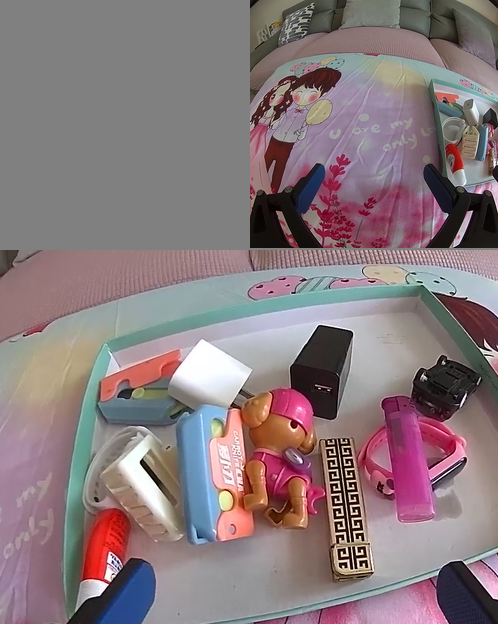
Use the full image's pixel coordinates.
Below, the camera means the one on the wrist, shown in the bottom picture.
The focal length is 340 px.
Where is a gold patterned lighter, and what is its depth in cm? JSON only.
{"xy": [347, 508], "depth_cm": 17.7}
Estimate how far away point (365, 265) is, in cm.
35.1
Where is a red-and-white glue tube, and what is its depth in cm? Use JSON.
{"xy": [105, 547], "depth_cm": 15.8}
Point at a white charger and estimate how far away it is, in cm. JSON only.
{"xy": [209, 374], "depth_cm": 20.9}
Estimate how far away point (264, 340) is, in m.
0.271
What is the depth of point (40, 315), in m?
0.371
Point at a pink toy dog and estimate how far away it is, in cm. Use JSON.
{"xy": [281, 453], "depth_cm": 18.6}
